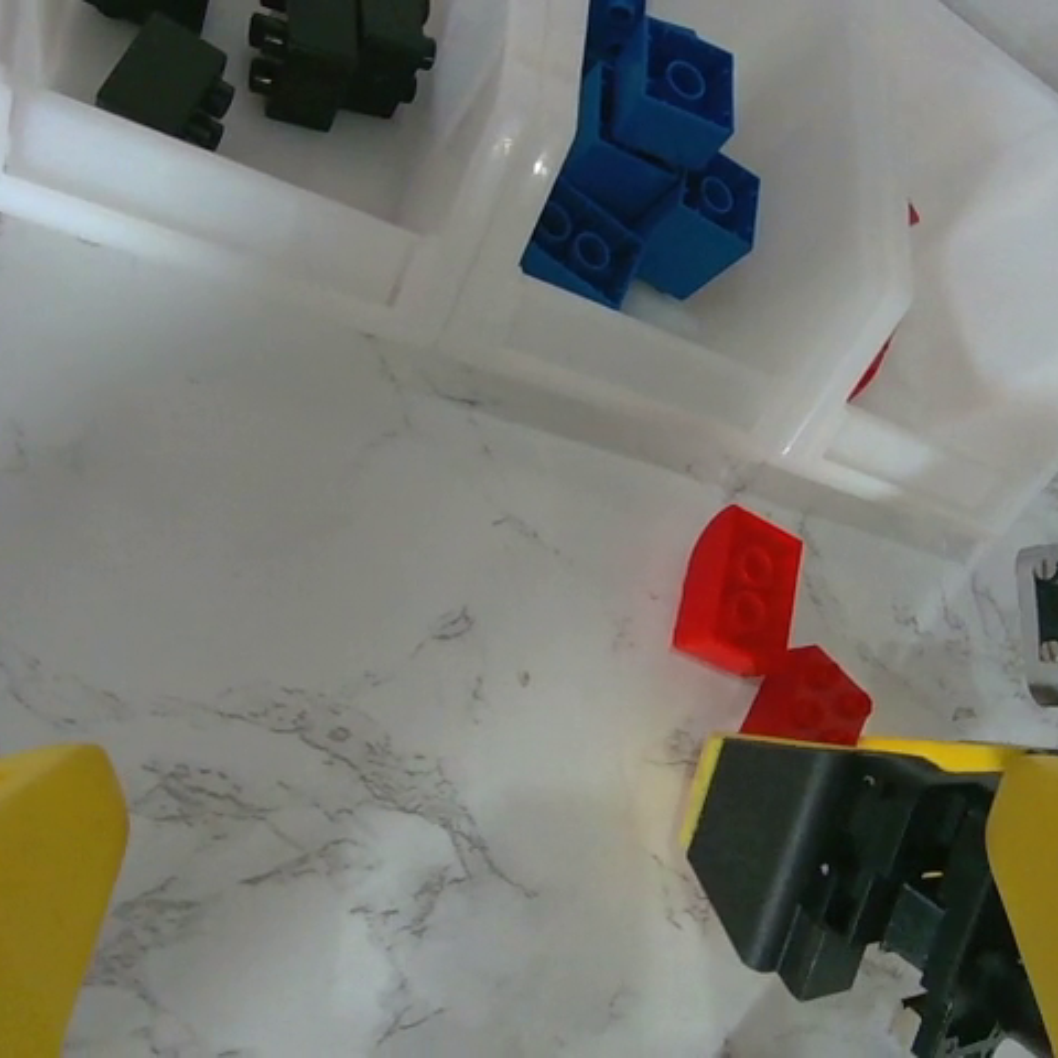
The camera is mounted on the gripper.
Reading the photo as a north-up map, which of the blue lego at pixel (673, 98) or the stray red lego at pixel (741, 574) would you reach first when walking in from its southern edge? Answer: The stray red lego.
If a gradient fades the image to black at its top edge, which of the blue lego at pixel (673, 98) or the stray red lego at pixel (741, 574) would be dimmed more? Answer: The blue lego.
